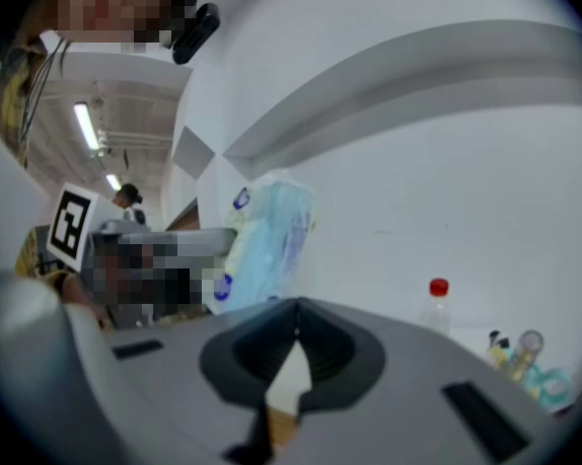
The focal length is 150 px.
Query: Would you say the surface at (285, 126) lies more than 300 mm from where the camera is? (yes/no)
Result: Yes
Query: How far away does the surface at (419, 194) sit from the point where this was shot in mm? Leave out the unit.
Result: 308
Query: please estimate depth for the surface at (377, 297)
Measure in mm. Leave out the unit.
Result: 419
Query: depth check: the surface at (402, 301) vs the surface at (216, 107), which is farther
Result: surface at (216, 107)
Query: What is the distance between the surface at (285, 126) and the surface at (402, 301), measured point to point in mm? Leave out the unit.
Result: 693
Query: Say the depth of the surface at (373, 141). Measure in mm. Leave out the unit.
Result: 354
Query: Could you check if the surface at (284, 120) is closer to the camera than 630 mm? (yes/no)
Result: Yes
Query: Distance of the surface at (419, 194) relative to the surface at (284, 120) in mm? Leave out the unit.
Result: 473
